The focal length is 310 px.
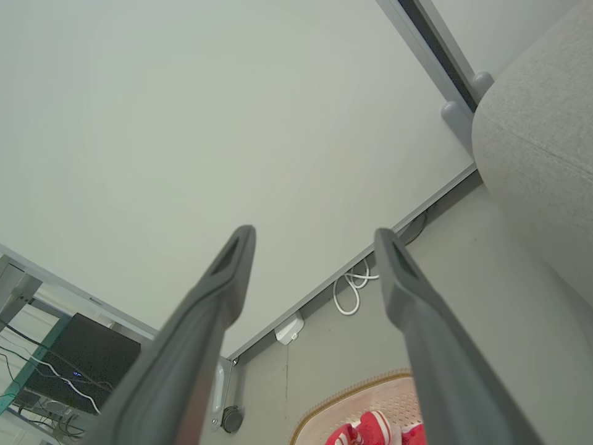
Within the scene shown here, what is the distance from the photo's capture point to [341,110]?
0.605 metres

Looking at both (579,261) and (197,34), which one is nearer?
(579,261)

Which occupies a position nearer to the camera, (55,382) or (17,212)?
(17,212)

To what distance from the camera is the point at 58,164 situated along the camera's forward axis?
64.4 centimetres

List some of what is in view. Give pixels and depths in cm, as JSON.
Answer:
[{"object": "basket", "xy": [351, 396], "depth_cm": 46.9}]

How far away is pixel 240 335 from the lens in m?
0.924

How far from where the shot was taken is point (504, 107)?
31.4 centimetres

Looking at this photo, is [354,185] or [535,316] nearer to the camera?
[535,316]

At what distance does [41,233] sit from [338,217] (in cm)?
69.6

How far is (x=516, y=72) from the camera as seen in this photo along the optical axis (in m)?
0.324

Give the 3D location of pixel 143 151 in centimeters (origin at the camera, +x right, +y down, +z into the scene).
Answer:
(-31.4, -14.5, 63.7)

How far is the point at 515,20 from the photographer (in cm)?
53.1

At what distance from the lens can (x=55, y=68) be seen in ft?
1.821

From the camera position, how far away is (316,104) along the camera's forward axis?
1.961 ft

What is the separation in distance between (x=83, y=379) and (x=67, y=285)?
1.107 metres

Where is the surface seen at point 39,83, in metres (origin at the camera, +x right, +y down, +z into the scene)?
(-0.476, -0.257, 0.566)

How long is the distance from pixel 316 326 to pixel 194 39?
0.746 meters

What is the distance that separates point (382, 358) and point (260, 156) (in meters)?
0.505
